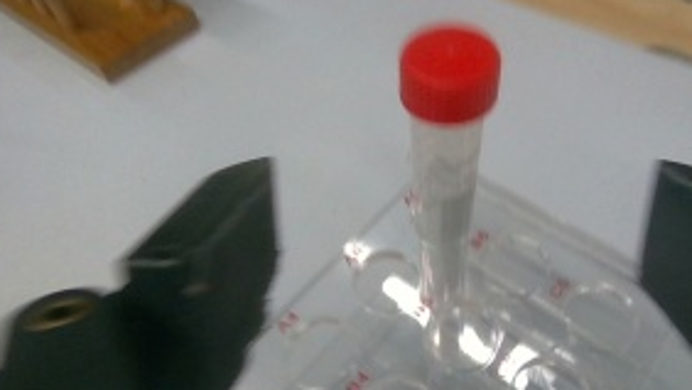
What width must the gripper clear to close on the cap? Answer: Approximately 0.8 in.
